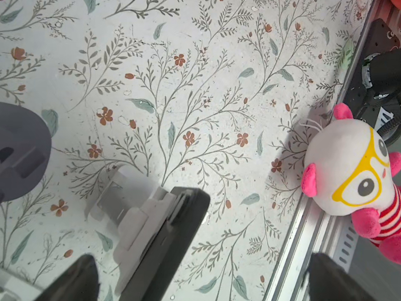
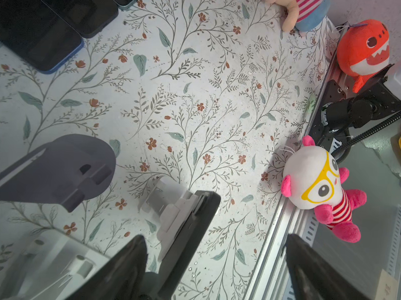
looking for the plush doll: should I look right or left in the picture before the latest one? right
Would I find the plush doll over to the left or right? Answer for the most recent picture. right
